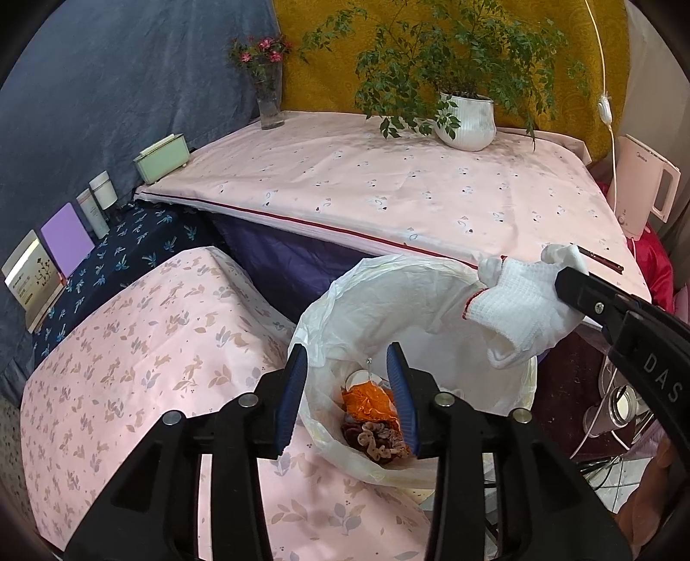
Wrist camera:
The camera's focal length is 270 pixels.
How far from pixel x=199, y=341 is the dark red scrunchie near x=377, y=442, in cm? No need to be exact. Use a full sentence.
The distance of the dark red scrunchie near x=377, y=442 from pixel x=199, y=341 is about 27 cm.
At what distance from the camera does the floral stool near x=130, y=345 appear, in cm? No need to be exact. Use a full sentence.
The camera is separated from the floral stool near x=130, y=345 by 29 cm.
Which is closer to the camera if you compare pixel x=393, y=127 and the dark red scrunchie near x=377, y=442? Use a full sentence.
Of pixel x=393, y=127 and the dark red scrunchie near x=377, y=442, the one in front from the camera's view is the dark red scrunchie near x=377, y=442.
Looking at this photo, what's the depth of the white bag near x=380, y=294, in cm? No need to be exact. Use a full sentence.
The white bag near x=380, y=294 is at a depth of 34 cm.
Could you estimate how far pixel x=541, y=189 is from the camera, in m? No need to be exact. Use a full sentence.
The z-distance from the camera to pixel x=541, y=189 is 0.41 m.
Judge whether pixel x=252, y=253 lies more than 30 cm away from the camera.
yes
